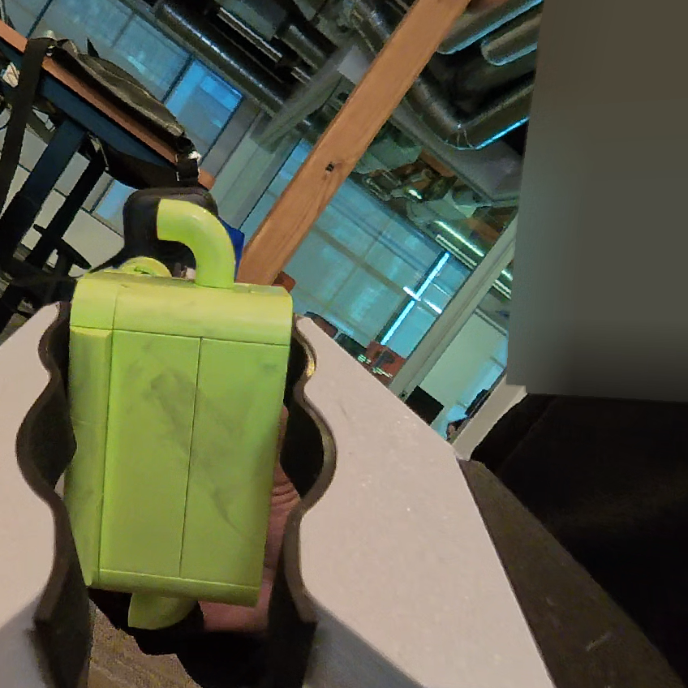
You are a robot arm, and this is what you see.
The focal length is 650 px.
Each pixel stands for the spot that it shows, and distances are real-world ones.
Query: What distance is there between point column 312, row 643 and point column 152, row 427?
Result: about 0.06 metres
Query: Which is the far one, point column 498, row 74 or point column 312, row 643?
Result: point column 498, row 74
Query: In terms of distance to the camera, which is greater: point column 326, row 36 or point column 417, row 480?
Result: point column 326, row 36
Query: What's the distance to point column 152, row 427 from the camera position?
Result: about 0.12 metres
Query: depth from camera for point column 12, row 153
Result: about 1.48 metres
